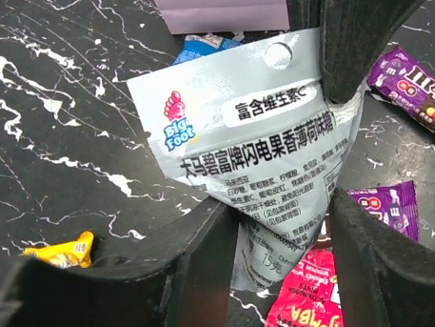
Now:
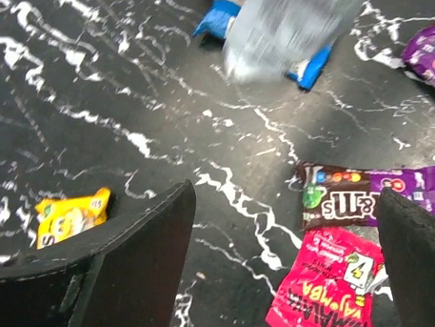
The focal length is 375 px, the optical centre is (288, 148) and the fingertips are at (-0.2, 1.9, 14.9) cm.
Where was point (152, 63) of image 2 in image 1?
[129, 105]
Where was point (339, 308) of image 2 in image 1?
out of view
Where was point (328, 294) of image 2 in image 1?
[316, 317]
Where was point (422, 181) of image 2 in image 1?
[397, 197]
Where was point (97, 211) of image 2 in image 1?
[81, 254]
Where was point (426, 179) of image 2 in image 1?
[401, 195]
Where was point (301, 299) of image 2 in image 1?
[290, 325]
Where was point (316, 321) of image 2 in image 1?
out of view
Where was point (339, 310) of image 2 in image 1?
out of view
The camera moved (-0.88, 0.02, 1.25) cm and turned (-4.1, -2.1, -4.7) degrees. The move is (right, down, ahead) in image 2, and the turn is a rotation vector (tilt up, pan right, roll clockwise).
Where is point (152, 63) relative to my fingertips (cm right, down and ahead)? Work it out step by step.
In image 1: (129, 105)
Lens distortion: small
With the camera's turn undone = (129, 105) rotated by (4.1, 2.1, 4.7) degrees = (148, 66)
Disparity in x = 148 - 152 = -4 px, too small to triangulate
Estimated depth ≈ 36.1 cm
Right of the camera = (x - centre x) × depth / focal length = (152 - 288) × 36.1 / 375 = -13.1 cm
Down from the camera = (y - centre y) × depth / focal length = (63 - 148) × 36.1 / 375 = -8.2 cm
Offset = (right, down, depth) - fingertips = (-13.1, -8.2, 36.1) - (-0.2, 1.9, 14.9) = (-12.9, -10.1, 21.2) cm
Would closing now pinch that exact spot? no
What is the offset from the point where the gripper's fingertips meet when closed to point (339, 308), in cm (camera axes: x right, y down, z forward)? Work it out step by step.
In image 1: out of view, so can't triangulate
Estimated depth ≈ 31.4 cm
Right of the camera = (x - centre x) × depth / focal length = (339 - 288) × 31.4 / 375 = 4.3 cm
Down from the camera = (y - centre y) × depth / focal length = (308 - 148) × 31.4 / 375 = 13.4 cm
Offset = (right, down, depth) - fingertips = (4.3, 13.4, 31.4) - (-0.2, 1.9, 14.9) = (4.5, 11.5, 16.5) cm
Would closing now pinch that exact spot? no
